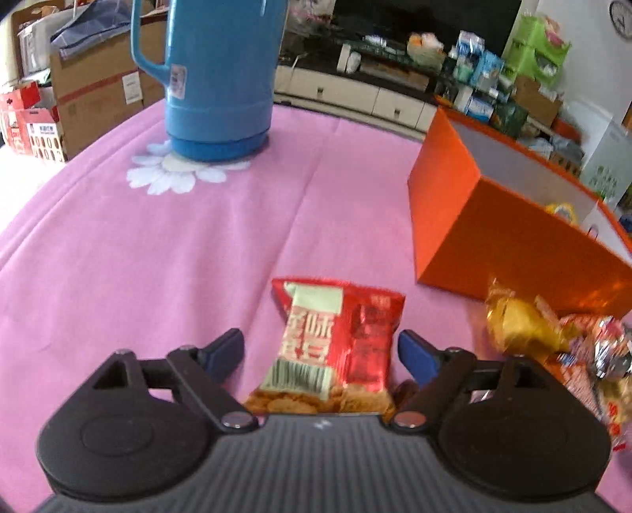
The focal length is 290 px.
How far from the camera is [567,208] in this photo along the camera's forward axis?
26.6cm

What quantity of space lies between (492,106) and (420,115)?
1.386ft

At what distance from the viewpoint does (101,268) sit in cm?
17.4

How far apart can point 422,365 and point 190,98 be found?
0.949 feet

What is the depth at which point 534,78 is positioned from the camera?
1219 mm

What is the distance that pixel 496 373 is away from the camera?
8.3cm

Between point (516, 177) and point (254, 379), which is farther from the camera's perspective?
point (516, 177)

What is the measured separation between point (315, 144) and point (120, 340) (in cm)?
31.3

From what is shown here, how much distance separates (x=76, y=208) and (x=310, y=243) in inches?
9.24

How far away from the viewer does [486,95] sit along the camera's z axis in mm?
1212

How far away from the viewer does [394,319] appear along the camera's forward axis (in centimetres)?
16.2

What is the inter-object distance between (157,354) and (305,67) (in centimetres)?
151.0

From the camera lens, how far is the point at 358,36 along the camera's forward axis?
1266 millimetres

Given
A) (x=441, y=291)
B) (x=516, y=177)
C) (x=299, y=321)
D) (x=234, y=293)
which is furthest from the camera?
(x=516, y=177)

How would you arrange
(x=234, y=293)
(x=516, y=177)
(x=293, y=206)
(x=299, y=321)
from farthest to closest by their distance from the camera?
(x=516, y=177) → (x=293, y=206) → (x=234, y=293) → (x=299, y=321)

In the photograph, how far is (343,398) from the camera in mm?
130

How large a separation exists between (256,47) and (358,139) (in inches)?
8.29

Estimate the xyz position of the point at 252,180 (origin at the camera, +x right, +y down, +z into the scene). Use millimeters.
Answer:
(-73, -81, 278)

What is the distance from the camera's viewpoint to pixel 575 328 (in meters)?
0.19

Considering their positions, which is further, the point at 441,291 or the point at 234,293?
the point at 441,291

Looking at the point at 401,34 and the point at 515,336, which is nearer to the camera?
the point at 515,336

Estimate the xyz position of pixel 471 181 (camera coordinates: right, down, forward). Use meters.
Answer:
(0.093, -0.051, 0.167)

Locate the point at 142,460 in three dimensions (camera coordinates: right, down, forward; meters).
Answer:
(-0.038, 0.042, 0.042)
